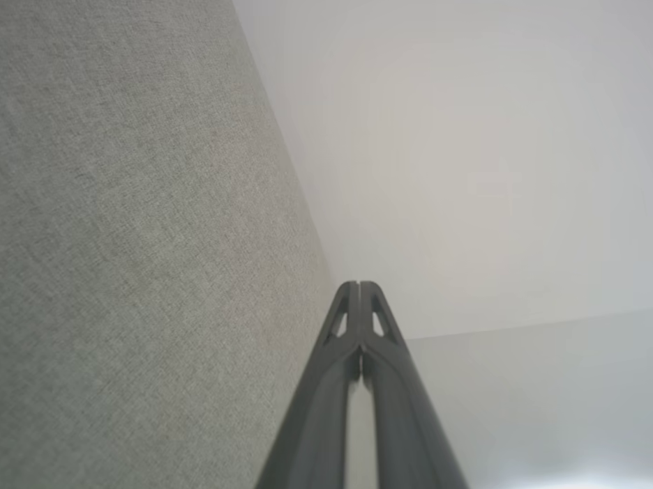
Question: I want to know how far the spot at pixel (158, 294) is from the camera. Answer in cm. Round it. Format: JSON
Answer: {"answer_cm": 19}

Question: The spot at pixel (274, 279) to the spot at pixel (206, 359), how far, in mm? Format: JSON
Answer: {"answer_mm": 100}

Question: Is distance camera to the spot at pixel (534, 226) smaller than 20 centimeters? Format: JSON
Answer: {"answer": false}

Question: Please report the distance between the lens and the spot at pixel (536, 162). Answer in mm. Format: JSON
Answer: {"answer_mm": 511}

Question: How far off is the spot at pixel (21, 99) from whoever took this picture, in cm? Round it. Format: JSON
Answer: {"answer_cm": 14}

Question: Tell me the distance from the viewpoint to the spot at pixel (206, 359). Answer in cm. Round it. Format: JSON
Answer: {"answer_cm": 21}

